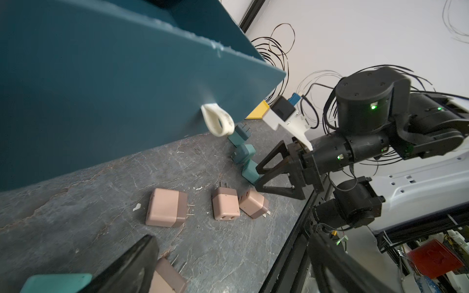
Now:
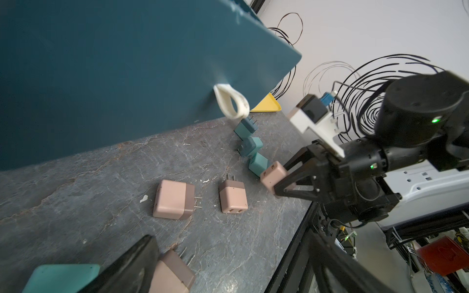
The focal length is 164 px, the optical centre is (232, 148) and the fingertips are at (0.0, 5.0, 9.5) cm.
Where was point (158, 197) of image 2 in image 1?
[150, 205]
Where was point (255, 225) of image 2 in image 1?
[247, 232]
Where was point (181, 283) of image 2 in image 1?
[172, 291]
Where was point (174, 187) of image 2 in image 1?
[167, 195]
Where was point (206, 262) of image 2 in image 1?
[198, 269]
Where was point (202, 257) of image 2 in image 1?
[194, 264]
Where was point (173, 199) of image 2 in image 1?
[166, 207]
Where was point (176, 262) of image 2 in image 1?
[168, 270]
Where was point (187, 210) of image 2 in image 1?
[180, 218]
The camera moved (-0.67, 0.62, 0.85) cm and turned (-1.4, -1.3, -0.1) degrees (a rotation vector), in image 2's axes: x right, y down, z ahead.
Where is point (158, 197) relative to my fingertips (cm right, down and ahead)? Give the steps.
In image 1: (150, 205)
Lens distortion: small
Without the rotation = (150, 205) rotated by (1.4, 1.3, 0.1) degrees = (155, 200)
Parallax in x = 155 - 158 = -3 px, too small to triangulate
Depth by eye ≈ 20.0 cm
Right of the camera ≈ -9.1 cm
Down from the camera ≈ 5.6 cm
Offset = (right, down, depth) - fingertips = (-9.1, 5.6, 20.0) - (0.0, 5.0, 9.5) = (-9.1, 0.6, 10.5) cm
Would the fingertips close on that exact spot? no
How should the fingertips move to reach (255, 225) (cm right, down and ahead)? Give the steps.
In image 1: (247, 232)
Lens distortion: small
Without the rotation = (247, 232) rotated by (1.4, 1.3, 0.1) degrees = (250, 227)
Parallax in x = 250 - 255 = -5 px, too small to triangulate
Depth by eye ≈ 29.0 cm
Right of the camera ≈ 3.9 cm
Down from the camera ≈ 12.8 cm
Offset = (right, down, depth) - fingertips = (3.9, 12.8, 29.0) - (0.0, 5.0, 9.5) = (3.9, 7.8, 19.5) cm
Would the fingertips close on that exact spot? no
